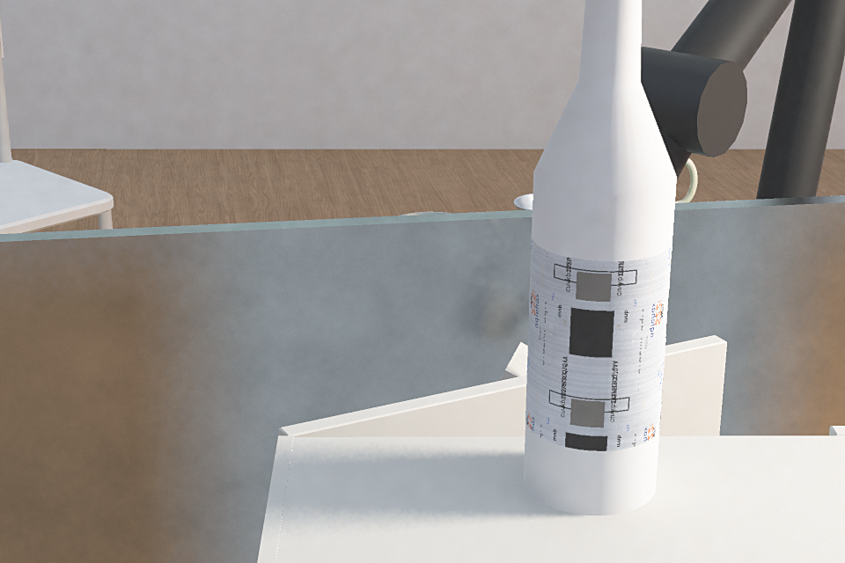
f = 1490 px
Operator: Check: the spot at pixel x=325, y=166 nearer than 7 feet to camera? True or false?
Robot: false
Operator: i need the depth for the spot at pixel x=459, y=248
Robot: about 4.2 feet
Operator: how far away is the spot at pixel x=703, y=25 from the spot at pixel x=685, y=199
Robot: about 3.0 feet
